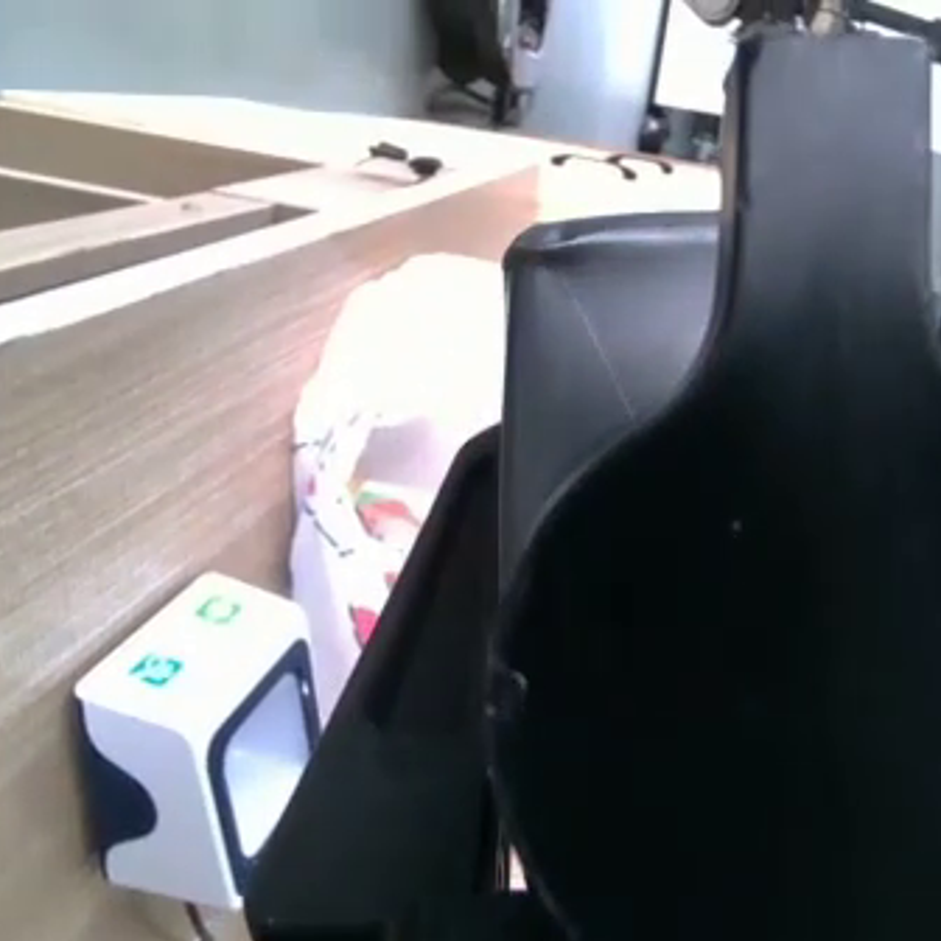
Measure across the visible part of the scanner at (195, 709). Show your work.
Actual size ≈ 13.7 cm
Edges: (149, 893), (228, 578)
Size in the image = √((228 − 149)² + (893 − 578)²) = 325 px
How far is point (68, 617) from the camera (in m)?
0.344
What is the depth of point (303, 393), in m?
0.487
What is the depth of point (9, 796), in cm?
33.4
